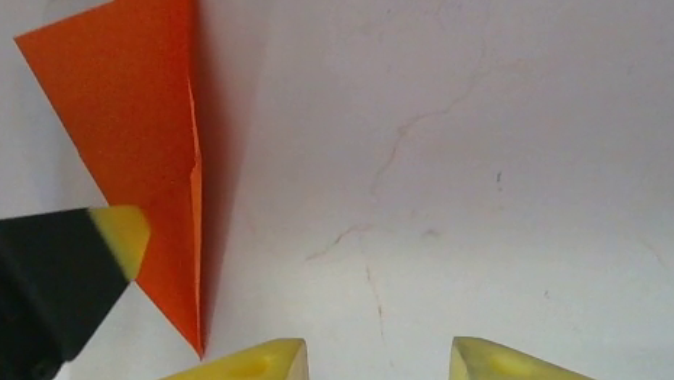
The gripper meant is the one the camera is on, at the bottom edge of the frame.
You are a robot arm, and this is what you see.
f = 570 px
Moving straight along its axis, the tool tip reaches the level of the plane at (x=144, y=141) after 8 in.
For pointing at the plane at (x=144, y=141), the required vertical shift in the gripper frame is down.
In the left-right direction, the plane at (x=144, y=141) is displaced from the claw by 5 in to the left.
